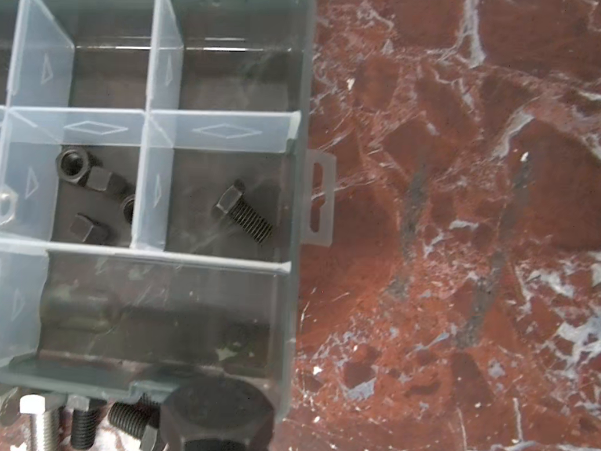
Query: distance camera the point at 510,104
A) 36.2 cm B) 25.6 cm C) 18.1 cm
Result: B)
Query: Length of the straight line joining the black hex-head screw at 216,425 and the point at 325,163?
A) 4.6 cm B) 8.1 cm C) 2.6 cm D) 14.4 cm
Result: D)
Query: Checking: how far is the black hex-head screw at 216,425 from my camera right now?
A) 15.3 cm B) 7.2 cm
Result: B)
